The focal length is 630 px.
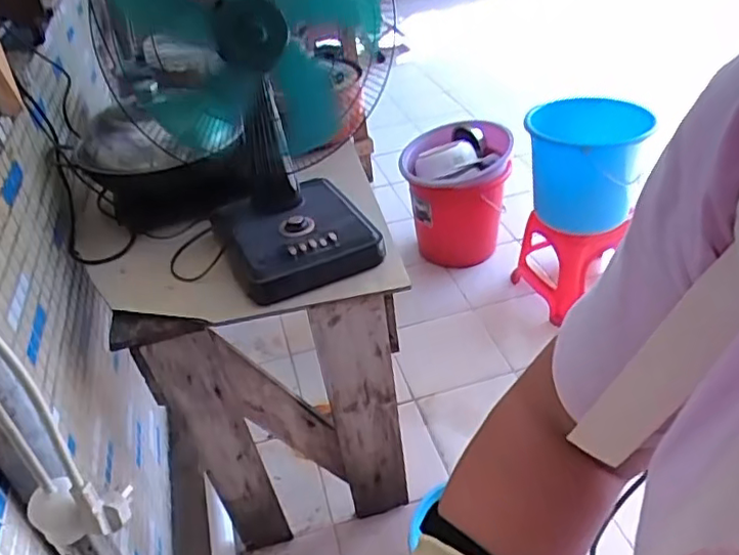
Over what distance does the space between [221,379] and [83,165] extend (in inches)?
19.29

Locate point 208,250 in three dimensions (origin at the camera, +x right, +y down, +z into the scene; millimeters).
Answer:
(-299, -50, 1175)

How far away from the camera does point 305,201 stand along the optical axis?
1.199 metres

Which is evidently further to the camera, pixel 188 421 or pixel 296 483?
pixel 296 483

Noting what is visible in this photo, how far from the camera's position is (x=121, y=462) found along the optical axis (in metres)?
1.272

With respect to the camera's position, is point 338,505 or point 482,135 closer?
point 338,505

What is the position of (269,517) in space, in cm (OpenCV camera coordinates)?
(-22.2, 53.5, 141.1)

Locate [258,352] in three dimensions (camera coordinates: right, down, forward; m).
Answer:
(-0.374, 0.253, 2.129)

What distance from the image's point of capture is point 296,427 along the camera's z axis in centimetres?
129.2

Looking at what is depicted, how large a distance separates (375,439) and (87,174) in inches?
31.30

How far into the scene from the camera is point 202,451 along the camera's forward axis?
1.215 m

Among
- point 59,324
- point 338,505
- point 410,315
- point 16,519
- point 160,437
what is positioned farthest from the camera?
point 410,315

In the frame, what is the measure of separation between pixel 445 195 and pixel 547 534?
195.3 centimetres

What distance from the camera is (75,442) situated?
1.026 m

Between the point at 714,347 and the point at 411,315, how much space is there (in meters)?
1.809

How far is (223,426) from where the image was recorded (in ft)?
3.916

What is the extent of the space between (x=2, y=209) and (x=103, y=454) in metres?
0.468

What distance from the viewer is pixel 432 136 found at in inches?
94.07

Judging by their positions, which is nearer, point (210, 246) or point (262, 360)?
point (210, 246)

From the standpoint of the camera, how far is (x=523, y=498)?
376mm

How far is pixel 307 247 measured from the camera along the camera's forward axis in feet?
3.466

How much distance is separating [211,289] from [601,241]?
1.238m

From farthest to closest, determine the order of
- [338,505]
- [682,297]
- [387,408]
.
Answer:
[338,505]
[387,408]
[682,297]
